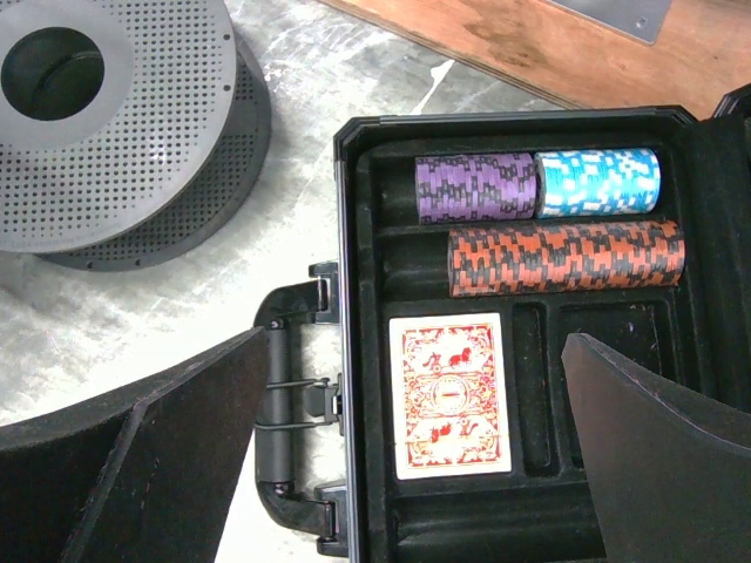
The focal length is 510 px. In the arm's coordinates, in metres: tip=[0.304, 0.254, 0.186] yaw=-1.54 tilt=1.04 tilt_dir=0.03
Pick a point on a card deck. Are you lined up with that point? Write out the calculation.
Card deck: at (447, 354)
Spot straight below the gripper: (422, 355)
Offset right in the picture ≈ 0.014 m
Offset up in the picture ≈ 0.001 m
Picture right, in the arm's axes = (cos(yaw), sin(yaw)) = (cos(-1.54), sin(-1.54)) = (0.031, -1.000)
Picture up, in the arm's axes = (-sin(yaw), cos(yaw)) = (1.000, 0.031)
Move = offset right × picture right + offset up × picture up = 0.014 × (0.031, -1.000) + 0.001 × (1.000, 0.031) = (0.001, -0.014) m
Target = tip + move = (0.304, 0.254) + (0.001, -0.014) = (0.305, 0.240) m
Distance to move = √(0.001² + (-0.014)²) = 0.014 m
Lined up (within 0.02 m)? 0.014 < 0.02, so yes
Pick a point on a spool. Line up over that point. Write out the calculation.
Spool: at (83, 85)
Spot straight below the gripper: (422, 355)
Offset right in the picture ≈ -0.217 m
Offset up in the picture ≈ 0.169 m
Picture right, in the arm's axes = (cos(yaw), sin(yaw)) = (cos(-1.54), sin(-1.54)) = (0.031, -1.000)
Picture up, in the arm's axes = (-sin(yaw), cos(yaw)) = (1.000, 0.031)
Move = offset right × picture right + offset up × picture up = -0.217 × (0.031, -1.000) + 0.169 × (1.000, 0.031) = (0.162, 0.222) m
Target = tip + move = (0.304, 0.254) + (0.162, 0.222) = (0.466, 0.476) m
Distance to move = √(0.162² + 0.222²) = 0.275 m
Lined up before moving (within 0.02 m)? 0.275 ≥ 0.02, so no
